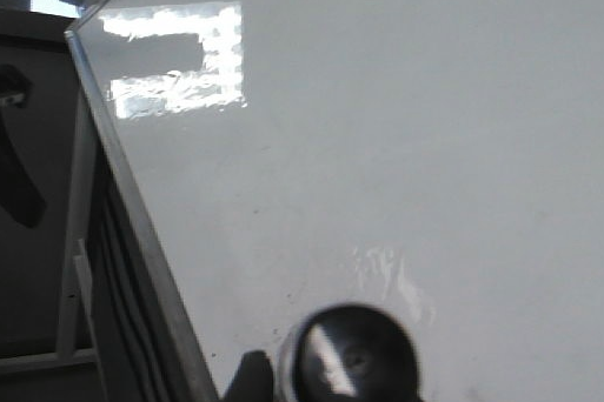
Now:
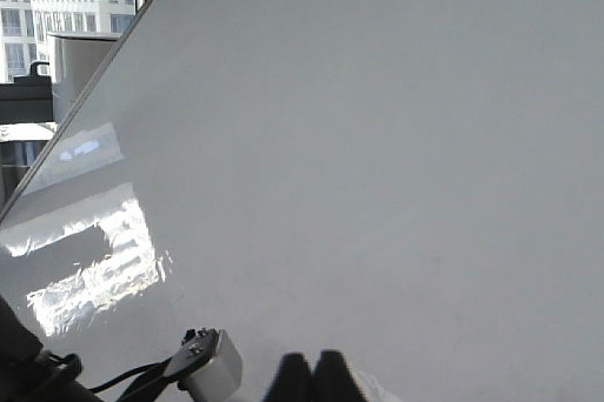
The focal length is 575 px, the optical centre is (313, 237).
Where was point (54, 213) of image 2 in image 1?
[161, 9]
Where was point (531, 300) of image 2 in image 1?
out of view
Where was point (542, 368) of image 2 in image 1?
out of view
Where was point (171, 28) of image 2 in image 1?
out of view
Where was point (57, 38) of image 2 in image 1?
out of view
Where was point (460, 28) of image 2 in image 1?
out of view
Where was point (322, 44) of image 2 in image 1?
out of view
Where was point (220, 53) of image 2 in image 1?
out of view
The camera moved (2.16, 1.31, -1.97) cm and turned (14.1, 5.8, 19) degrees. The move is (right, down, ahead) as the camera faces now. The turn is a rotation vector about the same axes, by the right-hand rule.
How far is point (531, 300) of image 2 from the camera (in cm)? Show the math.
Match in image 1: out of view, so can't triangulate
Estimated depth ≈ 31.4 cm
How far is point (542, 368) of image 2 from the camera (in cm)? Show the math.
Match in image 1: out of view, so can't triangulate
Estimated depth ≈ 29.7 cm
